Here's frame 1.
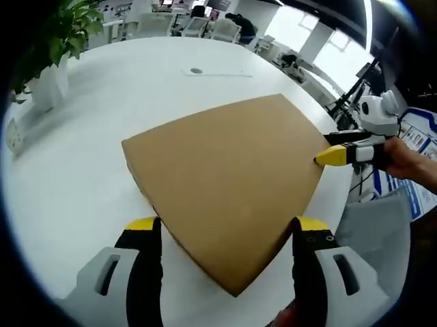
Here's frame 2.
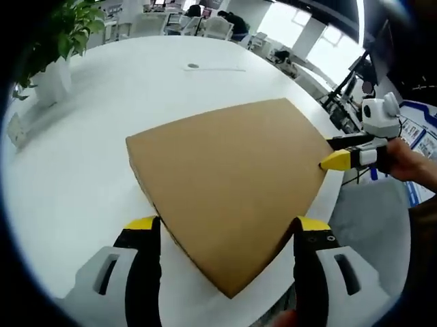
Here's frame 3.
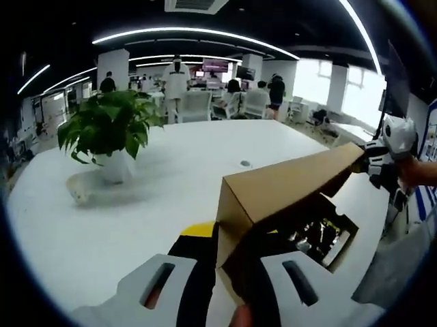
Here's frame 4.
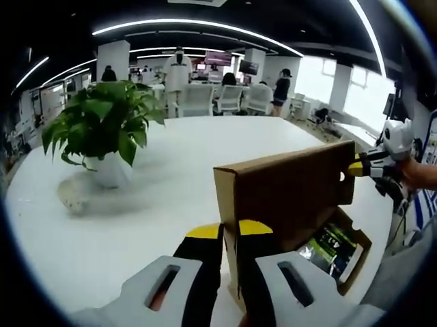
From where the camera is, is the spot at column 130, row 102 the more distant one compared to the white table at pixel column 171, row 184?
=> no
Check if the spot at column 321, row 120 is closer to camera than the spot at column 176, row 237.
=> no
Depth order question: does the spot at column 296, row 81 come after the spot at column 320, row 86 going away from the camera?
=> yes
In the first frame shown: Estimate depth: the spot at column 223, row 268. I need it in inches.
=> 3 inches
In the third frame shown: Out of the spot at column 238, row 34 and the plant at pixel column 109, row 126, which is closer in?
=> the plant at pixel column 109, row 126
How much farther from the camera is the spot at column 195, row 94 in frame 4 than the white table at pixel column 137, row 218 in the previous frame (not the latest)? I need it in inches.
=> 61 inches
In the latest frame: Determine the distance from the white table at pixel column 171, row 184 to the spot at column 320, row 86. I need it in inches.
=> 233 inches
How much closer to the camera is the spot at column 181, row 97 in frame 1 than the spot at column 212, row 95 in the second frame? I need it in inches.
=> 2 inches
